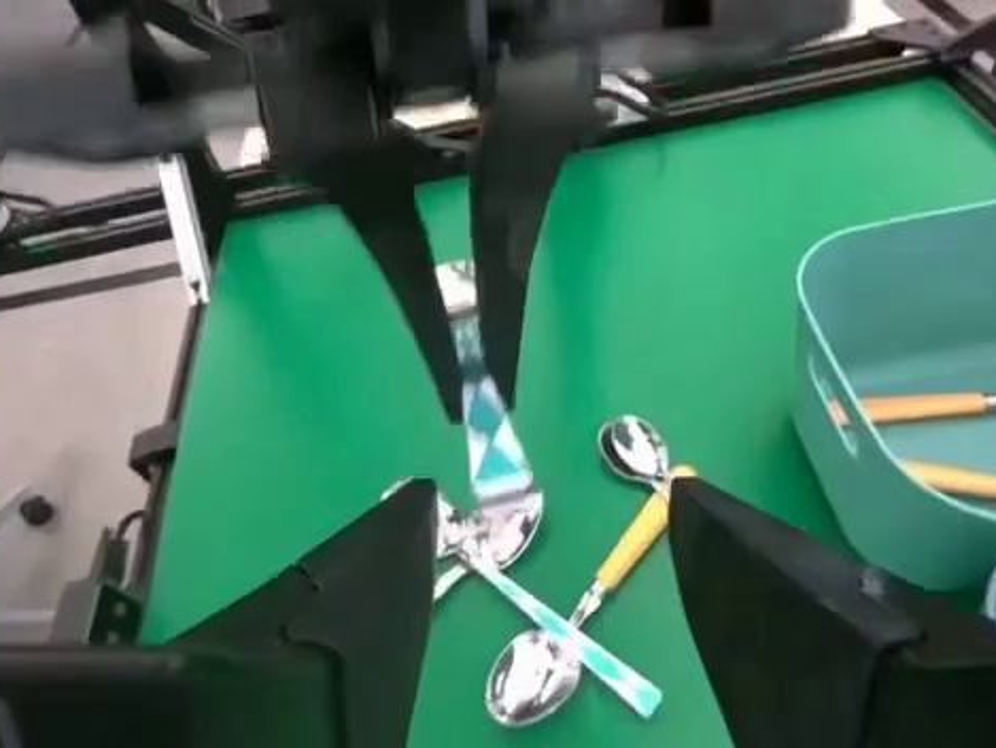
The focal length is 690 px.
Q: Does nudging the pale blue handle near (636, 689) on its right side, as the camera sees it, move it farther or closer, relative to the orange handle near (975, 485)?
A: Farther.
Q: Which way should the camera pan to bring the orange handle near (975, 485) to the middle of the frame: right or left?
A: Right.
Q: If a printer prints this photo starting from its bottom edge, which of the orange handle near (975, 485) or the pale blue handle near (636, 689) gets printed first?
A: The pale blue handle.
